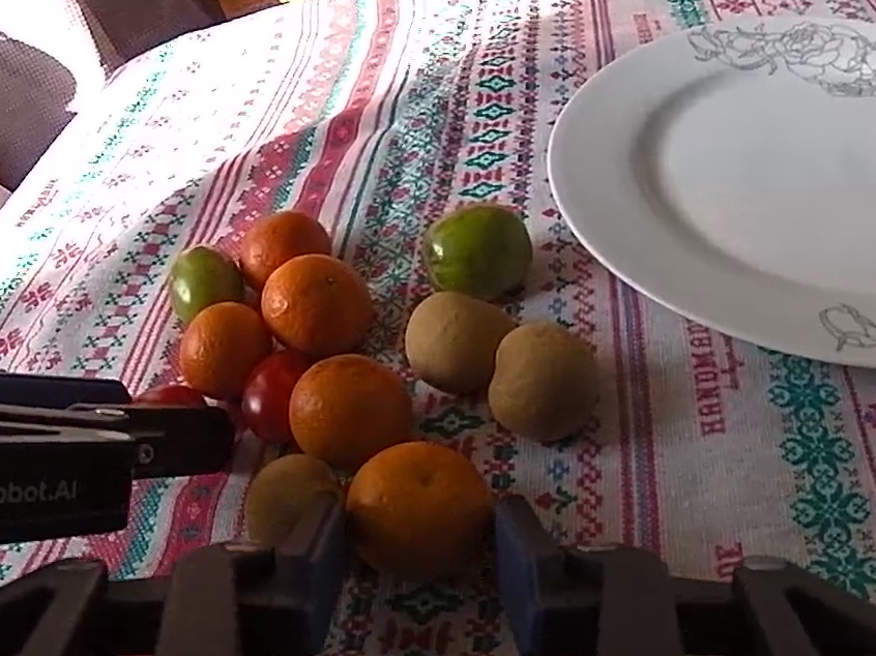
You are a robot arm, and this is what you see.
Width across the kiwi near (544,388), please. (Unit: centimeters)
about 2.5 centimeters
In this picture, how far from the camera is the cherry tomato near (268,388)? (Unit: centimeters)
about 20.9 centimeters
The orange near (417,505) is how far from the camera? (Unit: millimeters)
about 153 millimeters
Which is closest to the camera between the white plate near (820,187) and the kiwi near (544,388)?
the kiwi
